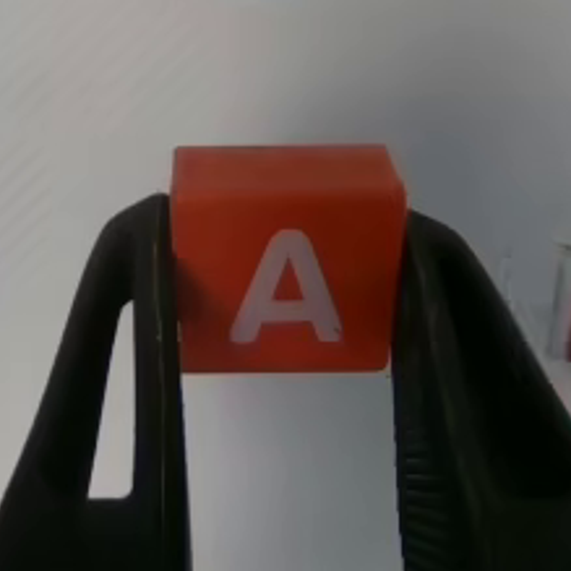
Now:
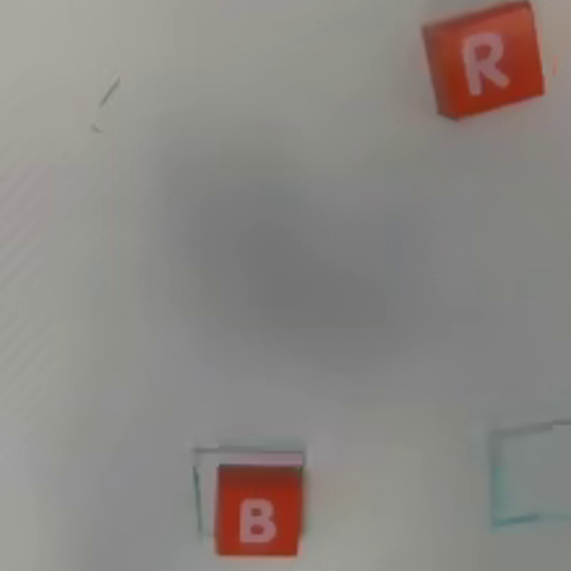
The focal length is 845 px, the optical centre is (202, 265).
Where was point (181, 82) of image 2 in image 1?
out of view
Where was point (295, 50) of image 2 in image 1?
out of view
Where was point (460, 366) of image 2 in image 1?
out of view
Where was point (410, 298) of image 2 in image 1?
out of view
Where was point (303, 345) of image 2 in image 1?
out of view
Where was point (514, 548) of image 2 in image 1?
out of view
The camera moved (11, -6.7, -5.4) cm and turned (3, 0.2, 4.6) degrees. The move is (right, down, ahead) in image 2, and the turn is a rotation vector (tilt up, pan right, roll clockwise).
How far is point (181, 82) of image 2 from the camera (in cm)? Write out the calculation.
Same point in image 1: out of view, so can't triangulate
Estimated depth ≈ 26.7 cm
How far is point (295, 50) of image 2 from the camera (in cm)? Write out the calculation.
Same point in image 1: out of view, so can't triangulate
Estimated depth ≈ 26.5 cm
